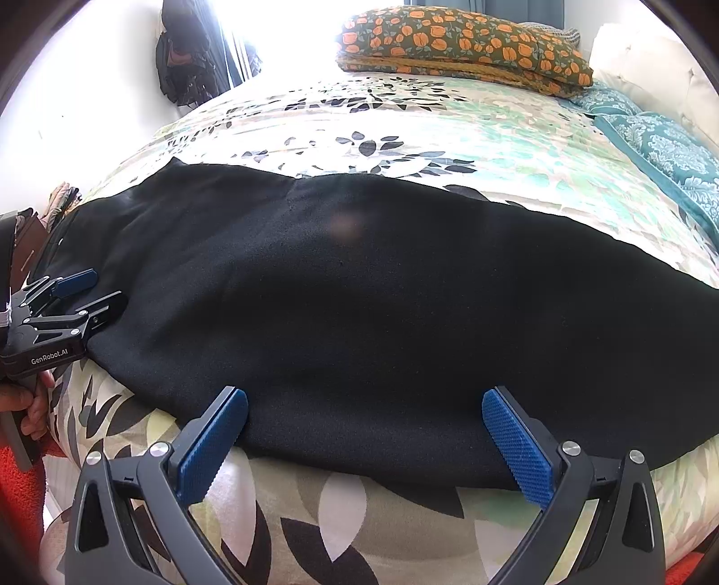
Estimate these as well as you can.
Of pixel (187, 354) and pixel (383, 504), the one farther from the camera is pixel (187, 354).
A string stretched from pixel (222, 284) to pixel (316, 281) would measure 5.5 centimeters.
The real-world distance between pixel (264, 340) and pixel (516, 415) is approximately 10.8 centimeters.
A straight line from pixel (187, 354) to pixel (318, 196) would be 12.4 centimeters long.
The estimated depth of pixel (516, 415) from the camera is 8.0 centimeters.
